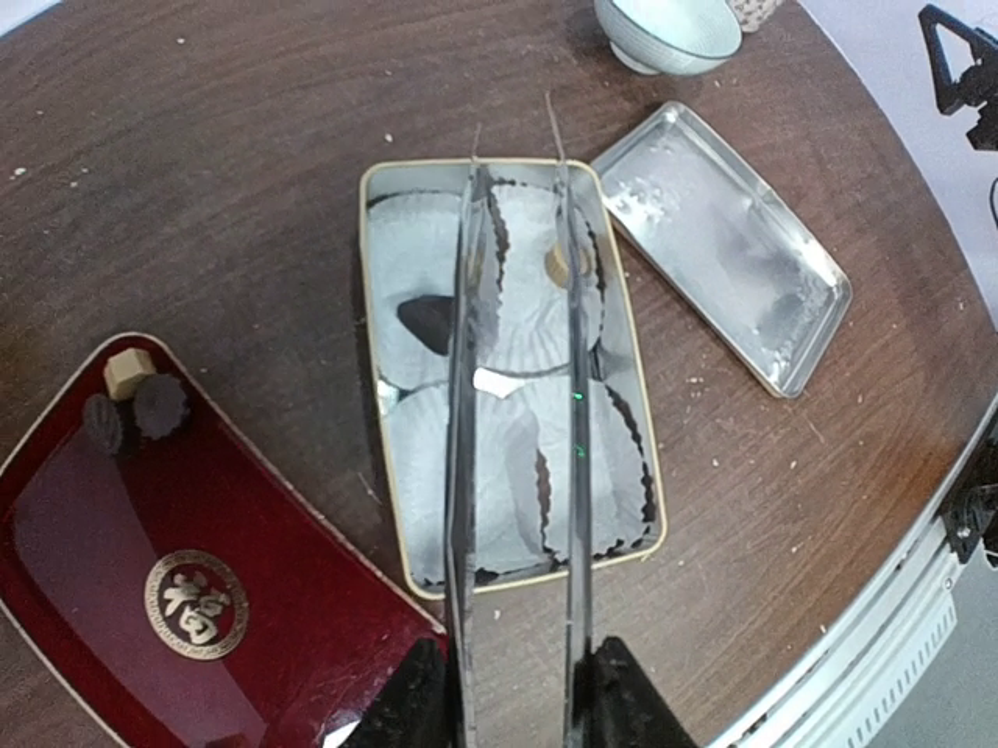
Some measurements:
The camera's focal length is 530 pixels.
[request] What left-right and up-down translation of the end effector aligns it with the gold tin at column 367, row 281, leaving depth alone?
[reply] 63 millimetres left, 41 millimetres up
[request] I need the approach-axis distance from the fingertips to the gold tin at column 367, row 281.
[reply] 146 millimetres
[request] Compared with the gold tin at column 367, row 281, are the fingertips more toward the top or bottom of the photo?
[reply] bottom
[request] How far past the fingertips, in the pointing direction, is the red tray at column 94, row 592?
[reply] 69 millimetres
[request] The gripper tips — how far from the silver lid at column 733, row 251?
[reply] 303 millimetres
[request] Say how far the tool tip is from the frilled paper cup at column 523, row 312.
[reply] 194 millimetres
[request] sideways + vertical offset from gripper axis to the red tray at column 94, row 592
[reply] 213 millimetres left, 87 millimetres down
